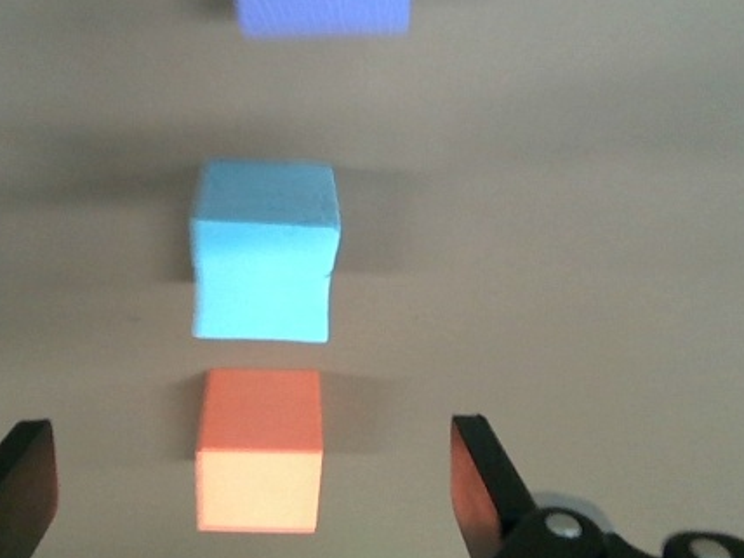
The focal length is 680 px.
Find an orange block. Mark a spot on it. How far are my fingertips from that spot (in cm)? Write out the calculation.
Where the fingertips would meet: at (253, 428), depth ≈ 16.4 cm
Orange block: at (261, 442), depth ≈ 34.9 cm
Ahead = object depth − fingertip depth = 34.9 − 16.4 = 18.5 cm
Right of the fingertips ≈ -0.8 cm
Down from the fingertips ≈ 7.5 cm
Straight-line distance = √(ahead² + right² + down²) = √(18.5² + (-0.8)² + 7.5²) = 20.0 cm
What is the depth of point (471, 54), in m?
0.309
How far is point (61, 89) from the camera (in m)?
0.315
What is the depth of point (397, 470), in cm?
43.2
